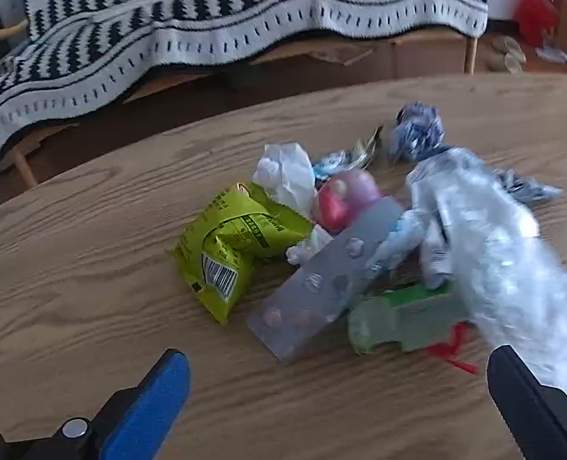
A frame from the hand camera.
camera distance: point (432, 33) less than point (143, 118)? Reply YES or NO.
YES

I need to know which of point (425, 110) and point (41, 376) is farther from the camera.
Point (425, 110)

Need the farther of point (436, 128) and point (312, 137) from the camera.
Point (312, 137)

What's the depth of point (46, 170) in this frame in cm?
122.2 centimeters

Checking: how far is point (46, 170) from point (143, 118) in cm?
45.1 centimeters

